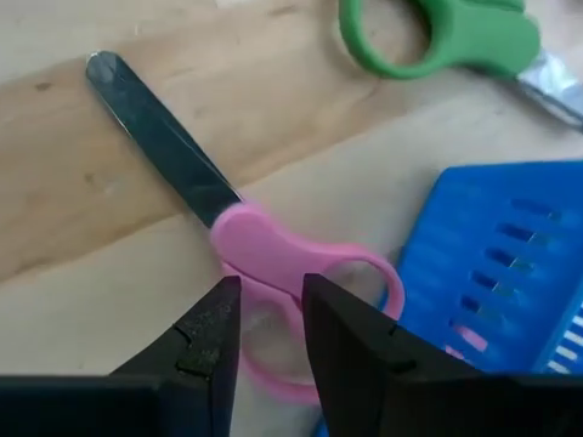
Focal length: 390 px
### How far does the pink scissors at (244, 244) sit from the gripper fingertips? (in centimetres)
roughly 1.5 centimetres

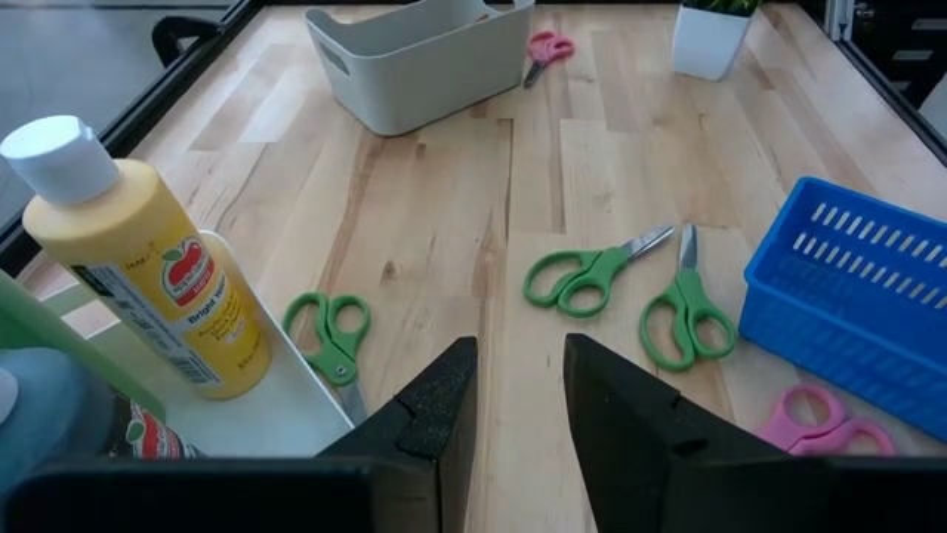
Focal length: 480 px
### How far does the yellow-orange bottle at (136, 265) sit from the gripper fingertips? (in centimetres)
roughly 16.9 centimetres

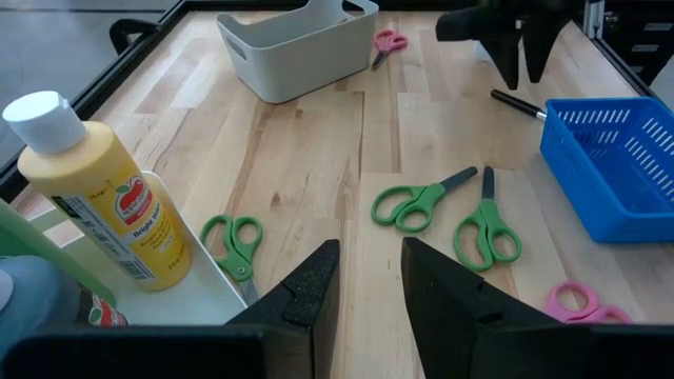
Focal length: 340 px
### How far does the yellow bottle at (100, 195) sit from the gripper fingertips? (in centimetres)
roughly 16.9 centimetres

